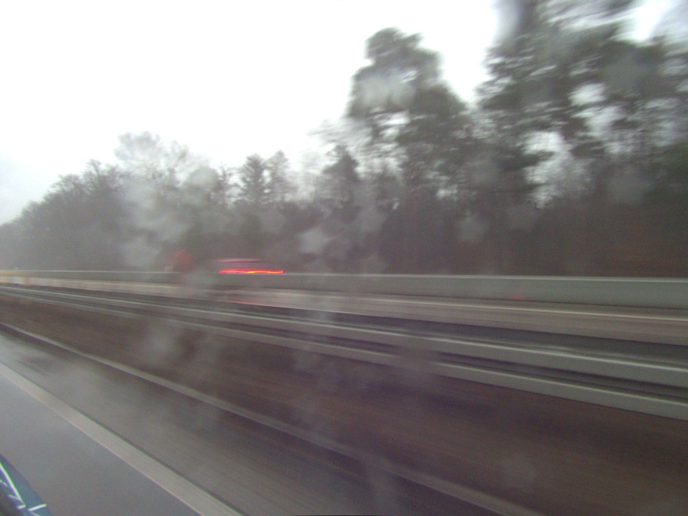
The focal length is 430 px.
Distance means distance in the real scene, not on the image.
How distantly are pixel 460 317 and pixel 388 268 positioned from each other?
32.0 inches

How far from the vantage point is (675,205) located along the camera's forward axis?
21941 mm

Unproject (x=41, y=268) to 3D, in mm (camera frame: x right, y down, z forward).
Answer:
(-7792, 264, 11047)

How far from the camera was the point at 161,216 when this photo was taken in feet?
232

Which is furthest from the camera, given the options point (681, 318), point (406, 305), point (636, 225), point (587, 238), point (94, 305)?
point (587, 238)

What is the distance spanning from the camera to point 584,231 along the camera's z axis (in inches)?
1103

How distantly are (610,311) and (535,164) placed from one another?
1860 inches

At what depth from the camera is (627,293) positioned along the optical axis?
2.90 meters

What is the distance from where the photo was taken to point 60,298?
10.3 m

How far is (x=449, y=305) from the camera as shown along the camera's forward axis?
148 inches

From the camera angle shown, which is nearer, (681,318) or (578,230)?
(681,318)

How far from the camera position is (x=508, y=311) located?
3453 millimetres

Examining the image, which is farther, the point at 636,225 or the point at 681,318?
the point at 636,225

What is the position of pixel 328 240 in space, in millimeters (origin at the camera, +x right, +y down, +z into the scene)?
(-173, -187, 4730)

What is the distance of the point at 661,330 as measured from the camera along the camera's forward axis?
3162mm

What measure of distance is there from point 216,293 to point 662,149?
24965mm

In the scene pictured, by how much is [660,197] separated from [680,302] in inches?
923

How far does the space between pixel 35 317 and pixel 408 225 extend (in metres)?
28.3

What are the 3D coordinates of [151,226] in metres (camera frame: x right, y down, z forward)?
(-31.64, -5.03, 70.52)

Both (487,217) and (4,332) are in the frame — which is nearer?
(4,332)

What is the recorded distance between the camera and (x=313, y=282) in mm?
4837

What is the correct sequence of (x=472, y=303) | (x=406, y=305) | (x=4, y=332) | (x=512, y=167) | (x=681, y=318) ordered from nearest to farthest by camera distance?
1. (x=681, y=318)
2. (x=472, y=303)
3. (x=406, y=305)
4. (x=4, y=332)
5. (x=512, y=167)

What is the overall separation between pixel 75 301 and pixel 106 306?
1.71 m
